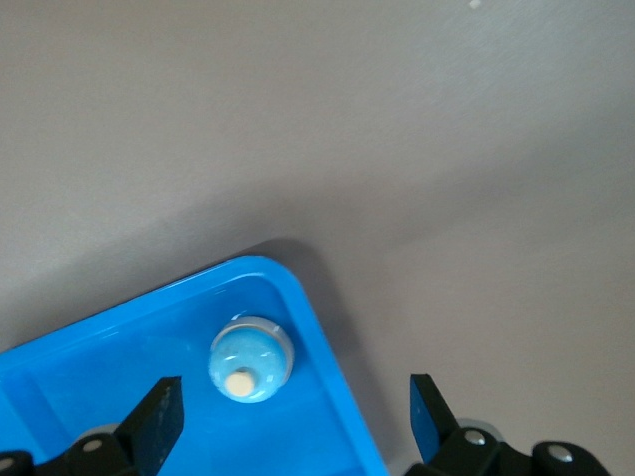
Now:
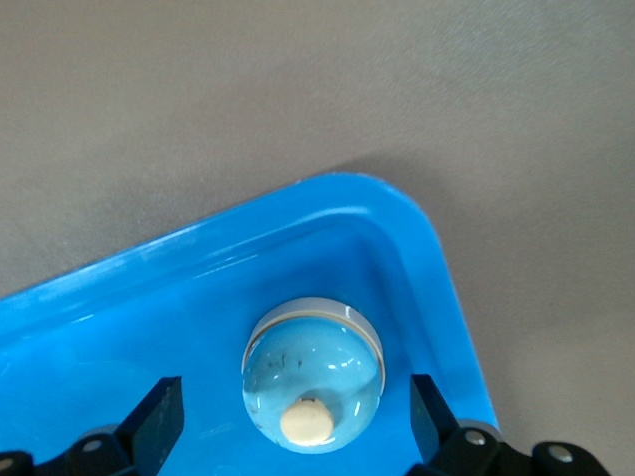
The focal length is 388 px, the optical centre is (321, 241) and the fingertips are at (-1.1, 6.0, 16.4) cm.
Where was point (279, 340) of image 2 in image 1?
[227, 340]
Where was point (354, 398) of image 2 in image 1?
[267, 372]
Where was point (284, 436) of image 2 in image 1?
[228, 390]
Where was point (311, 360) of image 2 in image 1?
[243, 351]
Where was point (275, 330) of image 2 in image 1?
[229, 333]
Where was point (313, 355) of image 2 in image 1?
[244, 348]
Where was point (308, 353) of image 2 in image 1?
[241, 347]
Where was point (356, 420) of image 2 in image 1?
[269, 384]
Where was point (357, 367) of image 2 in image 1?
[269, 355]
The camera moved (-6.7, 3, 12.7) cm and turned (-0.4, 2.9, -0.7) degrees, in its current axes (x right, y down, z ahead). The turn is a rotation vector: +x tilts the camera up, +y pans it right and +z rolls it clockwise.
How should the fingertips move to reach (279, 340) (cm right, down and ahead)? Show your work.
Same point in image 1: (227, 340)
Lens distortion: small
Corrected for the turn = (227, 340) rotated by (0.4, -2.9, 0.7) degrees = (205, 337)
Parallax in x = 205 - 279 = -74 px
Pixels from centre = 205 - 321 = -116 px
Depth = (focal length × move right - pixels from centre × move ahead) / parallax = (388 × (-6.7) - (-116) × 12.7) / (-74) = (-2599.6 - (-1473.2)) / (-74) = -1126.4 / (-74) = 15.2 cm
Right of the camera = (x - centre x) × depth / focal length = (279 - 321) × 15.2 / 388 = -1.6 cm
Down from the camera = (y - centre y) × depth / focal length = (340 - 241) × 15.2 / 388 = 3.9 cm
Offset = (right, down, depth) - fingertips = (-1.6, 3.9, 15.2) - (-1.1, 6.0, 16.4) = (-0.5, -2.1, -1.2) cm
Would the fingertips close on that exact spot? no
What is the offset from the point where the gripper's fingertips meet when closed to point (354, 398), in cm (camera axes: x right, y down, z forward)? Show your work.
Same point in image 1: (267, 372)
Lens distortion: small
Corrected for the turn = (267, 372) rotated by (0.4, -2.9, 0.7) degrees = (245, 369)
Parallax in x = 245 - 354 = -109 px
Pixels from centre = 245 - 321 = -76 px
Depth = (focal length × move right - pixels from centre × move ahead) / parallax = (388 × (-6.7) - (-76) × 12.7) / (-109) = (-2599.6 - (-965.2)) / (-109) = -1634.4 / (-109) = 15.0 cm
Right of the camera = (x - centre x) × depth / focal length = (354 - 321) × 15.0 / 388 = 1.3 cm
Down from the camera = (y - centre y) × depth / focal length = (398 - 241) × 15.0 / 388 = 6.1 cm
Offset = (right, down, depth) - fingertips = (1.3, 6.1, 15.0) - (-1.1, 6.0, 16.4) = (2.4, 0.1, -1.4) cm
Would the fingertips close on that exact spot? maybe
